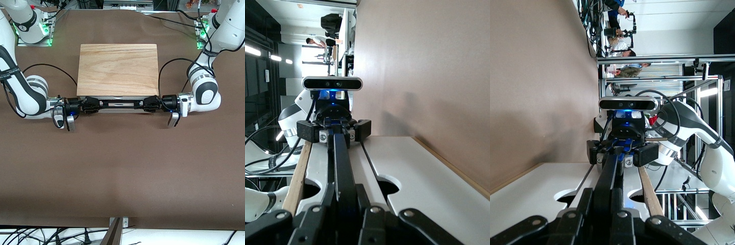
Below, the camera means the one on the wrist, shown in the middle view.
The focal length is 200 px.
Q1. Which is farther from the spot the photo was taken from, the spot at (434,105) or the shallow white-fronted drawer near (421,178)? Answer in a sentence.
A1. Given the spot at (434,105) and the shallow white-fronted drawer near (421,178), the farther one from the lens is the spot at (434,105).

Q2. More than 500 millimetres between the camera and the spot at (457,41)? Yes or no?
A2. no

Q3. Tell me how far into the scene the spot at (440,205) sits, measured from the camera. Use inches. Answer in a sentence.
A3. From the viewpoint of this photo, the spot at (440,205) is 6.6 inches away.

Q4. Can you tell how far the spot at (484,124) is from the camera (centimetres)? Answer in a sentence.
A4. The distance from the camera to the spot at (484,124) is 21.5 centimetres.

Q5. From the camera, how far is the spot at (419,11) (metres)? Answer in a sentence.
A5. In this image, the depth of the spot at (419,11) is roughly 0.374 metres.

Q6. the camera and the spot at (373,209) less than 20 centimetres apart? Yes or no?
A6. yes

